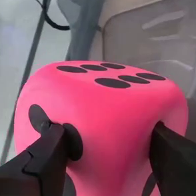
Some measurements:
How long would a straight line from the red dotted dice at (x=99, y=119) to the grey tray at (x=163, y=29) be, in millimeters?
I'd say 176 millimeters.
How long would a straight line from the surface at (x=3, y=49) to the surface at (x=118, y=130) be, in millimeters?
I'd say 2103 millimeters.
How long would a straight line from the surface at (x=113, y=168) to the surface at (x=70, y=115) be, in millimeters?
I'd say 26 millimeters.
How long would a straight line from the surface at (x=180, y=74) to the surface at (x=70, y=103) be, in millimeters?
I'd say 156 millimeters.
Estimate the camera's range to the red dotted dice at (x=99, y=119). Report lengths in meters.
Roughly 0.083 meters from the viewpoint.
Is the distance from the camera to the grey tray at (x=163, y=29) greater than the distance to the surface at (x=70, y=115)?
Yep
